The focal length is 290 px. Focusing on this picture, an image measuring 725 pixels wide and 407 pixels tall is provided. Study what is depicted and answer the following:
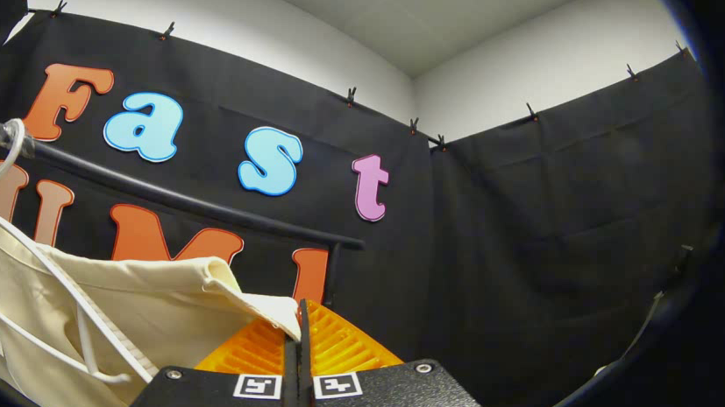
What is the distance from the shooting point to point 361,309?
3.091 ft

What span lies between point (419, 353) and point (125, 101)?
1519 mm

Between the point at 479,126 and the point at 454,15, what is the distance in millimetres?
1004

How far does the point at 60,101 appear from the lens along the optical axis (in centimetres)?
38.9

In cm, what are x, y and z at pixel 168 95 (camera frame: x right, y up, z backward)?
(-57.0, 36.1, -63.3)

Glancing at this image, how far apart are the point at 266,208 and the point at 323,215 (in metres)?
0.197

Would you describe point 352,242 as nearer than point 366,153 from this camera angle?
Yes

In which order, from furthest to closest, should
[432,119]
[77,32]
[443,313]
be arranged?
[432,119] > [443,313] > [77,32]

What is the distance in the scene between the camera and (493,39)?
1.766 m

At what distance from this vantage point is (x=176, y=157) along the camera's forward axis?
64.1 centimetres

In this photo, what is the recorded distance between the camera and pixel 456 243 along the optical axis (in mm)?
1166

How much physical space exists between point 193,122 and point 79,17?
75.4 cm

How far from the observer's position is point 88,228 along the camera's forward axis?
481 millimetres

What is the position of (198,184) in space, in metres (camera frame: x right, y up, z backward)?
(-0.448, 0.051, -0.675)

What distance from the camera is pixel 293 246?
841mm

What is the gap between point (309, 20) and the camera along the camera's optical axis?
1.614 metres

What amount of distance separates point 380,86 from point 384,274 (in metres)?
1.584

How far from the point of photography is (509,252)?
3.291ft

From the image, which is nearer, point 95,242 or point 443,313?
point 95,242

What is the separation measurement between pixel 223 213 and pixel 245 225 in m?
0.030

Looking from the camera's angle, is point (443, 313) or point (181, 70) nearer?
point (181, 70)

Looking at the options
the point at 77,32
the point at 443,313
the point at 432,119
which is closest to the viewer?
the point at 77,32

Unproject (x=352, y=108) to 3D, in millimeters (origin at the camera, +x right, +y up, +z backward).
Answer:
(-27, 428, -1071)
